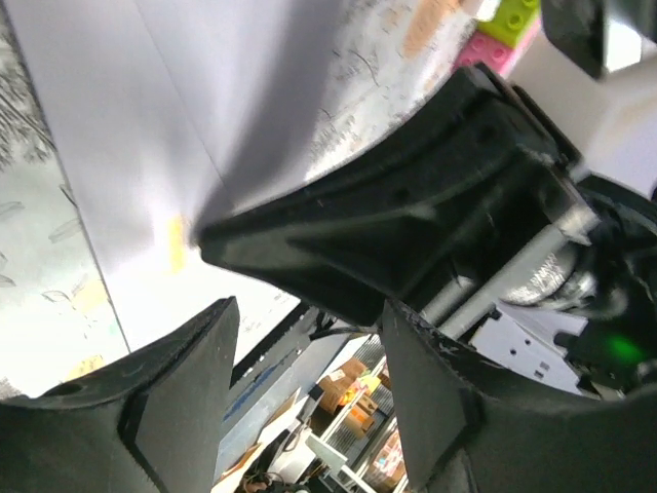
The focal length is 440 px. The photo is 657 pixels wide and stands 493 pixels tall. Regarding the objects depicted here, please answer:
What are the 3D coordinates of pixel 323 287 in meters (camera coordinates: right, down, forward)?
(-0.002, 0.017, 0.186)

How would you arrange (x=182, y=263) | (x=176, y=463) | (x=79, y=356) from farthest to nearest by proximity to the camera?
(x=182, y=263)
(x=79, y=356)
(x=176, y=463)

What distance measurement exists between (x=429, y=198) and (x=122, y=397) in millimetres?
108

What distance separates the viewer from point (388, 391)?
13.382 ft

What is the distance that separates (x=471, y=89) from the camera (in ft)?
0.49

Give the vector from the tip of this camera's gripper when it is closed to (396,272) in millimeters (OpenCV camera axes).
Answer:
(34, -10, 25)

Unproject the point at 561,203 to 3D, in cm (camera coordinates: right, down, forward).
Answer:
(6.8, -1.2, 13.1)

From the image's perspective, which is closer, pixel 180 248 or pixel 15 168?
pixel 15 168

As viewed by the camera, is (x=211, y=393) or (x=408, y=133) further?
(x=408, y=133)

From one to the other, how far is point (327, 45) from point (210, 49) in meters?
0.06

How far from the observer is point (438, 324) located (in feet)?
0.57

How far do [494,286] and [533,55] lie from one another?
0.09 meters

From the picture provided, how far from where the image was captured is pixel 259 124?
0.539 feet

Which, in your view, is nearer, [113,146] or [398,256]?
[113,146]

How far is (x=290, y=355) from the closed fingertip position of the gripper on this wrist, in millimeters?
347

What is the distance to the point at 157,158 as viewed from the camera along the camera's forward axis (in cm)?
13.1

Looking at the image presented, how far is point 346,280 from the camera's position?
0.604 feet

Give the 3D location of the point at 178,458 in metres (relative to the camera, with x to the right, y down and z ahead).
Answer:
(-0.029, 0.042, 0.084)

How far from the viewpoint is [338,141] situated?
23.7 centimetres

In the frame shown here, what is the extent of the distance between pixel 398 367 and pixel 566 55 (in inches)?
4.63

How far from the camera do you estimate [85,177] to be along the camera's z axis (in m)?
0.11

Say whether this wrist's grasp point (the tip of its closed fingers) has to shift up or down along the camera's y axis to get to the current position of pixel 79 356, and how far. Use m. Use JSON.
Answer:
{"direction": "down", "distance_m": 0.020}

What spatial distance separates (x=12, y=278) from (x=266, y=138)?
100mm

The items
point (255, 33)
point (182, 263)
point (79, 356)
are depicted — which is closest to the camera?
point (255, 33)

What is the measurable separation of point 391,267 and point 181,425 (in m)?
0.11

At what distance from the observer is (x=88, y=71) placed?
9.6 cm

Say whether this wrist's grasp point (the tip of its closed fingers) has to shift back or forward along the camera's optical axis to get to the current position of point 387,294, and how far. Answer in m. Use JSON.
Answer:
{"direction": "forward", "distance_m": 0.026}
